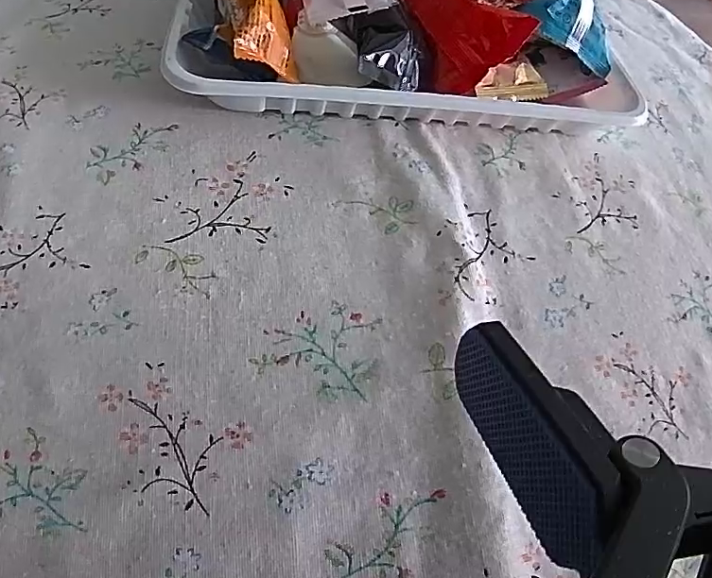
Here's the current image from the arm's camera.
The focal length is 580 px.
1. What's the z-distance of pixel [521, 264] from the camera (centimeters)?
27 centimeters, roughly.
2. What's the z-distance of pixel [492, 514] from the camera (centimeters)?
20 centimeters, roughly.
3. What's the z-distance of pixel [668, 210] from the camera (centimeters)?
31 centimeters, roughly.
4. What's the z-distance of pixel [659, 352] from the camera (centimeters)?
25 centimeters, roughly.
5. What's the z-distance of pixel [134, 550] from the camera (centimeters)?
17 centimeters, roughly.
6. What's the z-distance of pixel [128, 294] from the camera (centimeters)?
23 centimeters, roughly.
